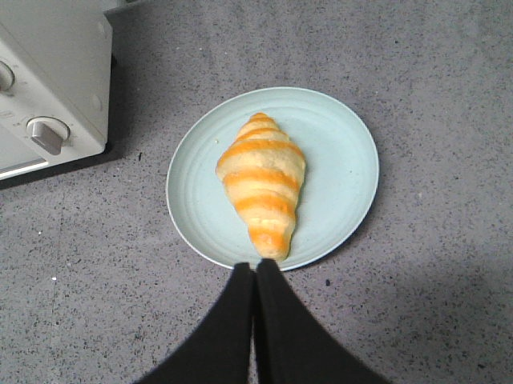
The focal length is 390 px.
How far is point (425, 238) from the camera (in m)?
0.327
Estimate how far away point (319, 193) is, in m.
0.366
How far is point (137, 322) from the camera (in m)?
0.345
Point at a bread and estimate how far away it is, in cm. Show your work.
Location: (260, 170)
Edge pixels: (234, 205), (305, 167)
Size in pixels = √((305 - 234)² + (205 - 167)²) = 81 px
Actual size ≈ 7.3 cm
Distance = focal length × actual size / size in pixels = 390 × 7.3 / 81 = 35.1 cm
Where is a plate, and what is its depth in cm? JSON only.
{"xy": [335, 142], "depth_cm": 38.9}
